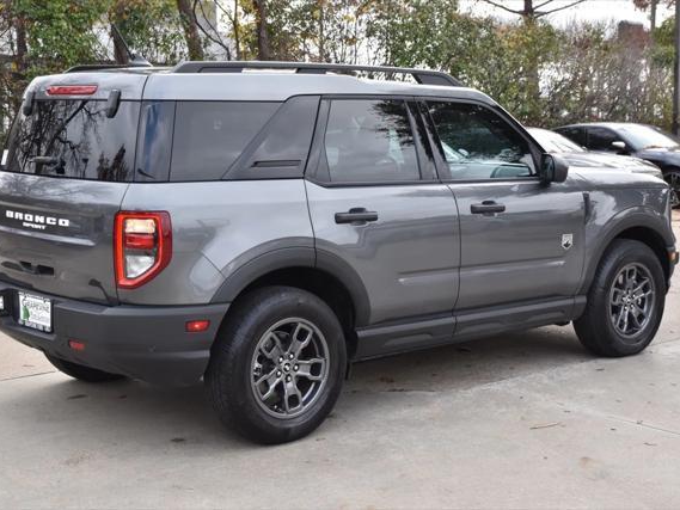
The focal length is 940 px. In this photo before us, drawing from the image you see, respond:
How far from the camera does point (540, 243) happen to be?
570 centimetres

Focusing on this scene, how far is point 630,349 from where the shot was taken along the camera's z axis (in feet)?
21.0

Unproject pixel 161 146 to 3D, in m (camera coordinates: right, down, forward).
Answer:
(-0.82, -0.50, 4.33)

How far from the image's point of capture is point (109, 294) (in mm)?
4297

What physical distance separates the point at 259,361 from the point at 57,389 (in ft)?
5.45

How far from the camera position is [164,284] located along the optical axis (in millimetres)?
4228

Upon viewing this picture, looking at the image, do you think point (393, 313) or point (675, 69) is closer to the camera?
point (393, 313)

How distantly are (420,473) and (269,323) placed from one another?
1.00 meters

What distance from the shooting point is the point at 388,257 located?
495 cm

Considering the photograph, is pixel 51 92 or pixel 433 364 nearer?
pixel 51 92

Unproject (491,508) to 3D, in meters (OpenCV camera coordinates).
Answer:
(0.63, 1.05, 3.92)

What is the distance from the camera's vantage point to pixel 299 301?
4.63 metres

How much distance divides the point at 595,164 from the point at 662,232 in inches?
25.7

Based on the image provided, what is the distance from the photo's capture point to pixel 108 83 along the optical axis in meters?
4.53

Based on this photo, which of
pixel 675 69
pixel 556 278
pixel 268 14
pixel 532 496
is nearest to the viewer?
pixel 532 496

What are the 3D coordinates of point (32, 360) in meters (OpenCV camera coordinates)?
(-2.04, 0.70, 6.26)

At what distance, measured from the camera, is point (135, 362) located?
4.28 meters

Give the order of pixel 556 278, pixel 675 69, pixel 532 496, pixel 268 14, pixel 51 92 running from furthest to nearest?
pixel 675 69 > pixel 268 14 > pixel 556 278 > pixel 51 92 > pixel 532 496

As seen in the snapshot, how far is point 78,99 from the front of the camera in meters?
4.66

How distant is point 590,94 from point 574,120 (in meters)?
0.87

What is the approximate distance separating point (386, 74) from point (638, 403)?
2381 mm

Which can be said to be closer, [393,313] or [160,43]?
[393,313]

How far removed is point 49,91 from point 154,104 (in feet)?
2.61
